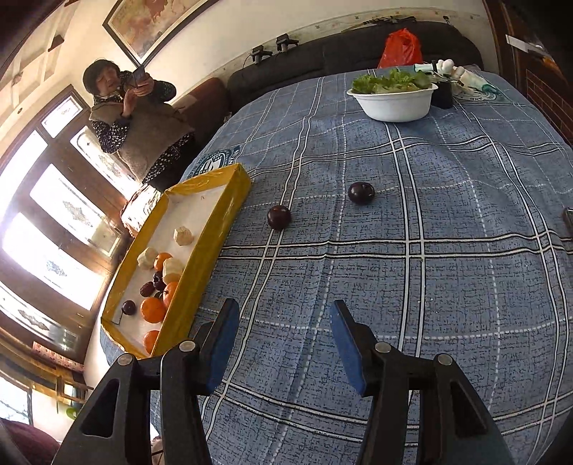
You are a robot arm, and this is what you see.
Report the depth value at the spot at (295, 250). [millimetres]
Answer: 236
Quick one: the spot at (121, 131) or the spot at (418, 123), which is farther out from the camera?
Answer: spot at (121, 131)
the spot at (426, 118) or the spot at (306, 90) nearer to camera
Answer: spot at (426, 118)
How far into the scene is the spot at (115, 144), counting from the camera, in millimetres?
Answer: 778
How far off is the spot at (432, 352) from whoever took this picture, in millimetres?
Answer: 121
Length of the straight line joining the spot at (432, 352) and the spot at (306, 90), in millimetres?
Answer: 662
